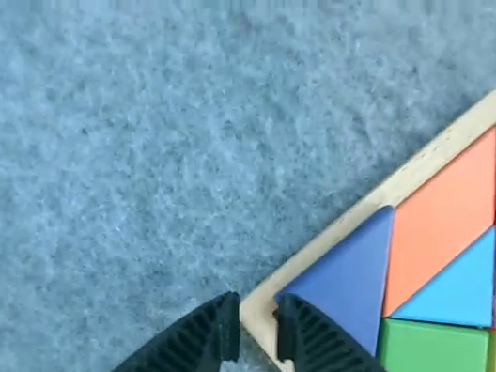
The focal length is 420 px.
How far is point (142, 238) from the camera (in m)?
0.143
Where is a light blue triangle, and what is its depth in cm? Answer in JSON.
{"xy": [454, 286], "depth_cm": 13.3}
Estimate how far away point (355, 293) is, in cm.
13.0
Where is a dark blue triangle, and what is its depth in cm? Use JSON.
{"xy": [347, 281], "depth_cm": 13.1}
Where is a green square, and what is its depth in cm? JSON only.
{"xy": [430, 362], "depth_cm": 13.1}
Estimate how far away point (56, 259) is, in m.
0.140
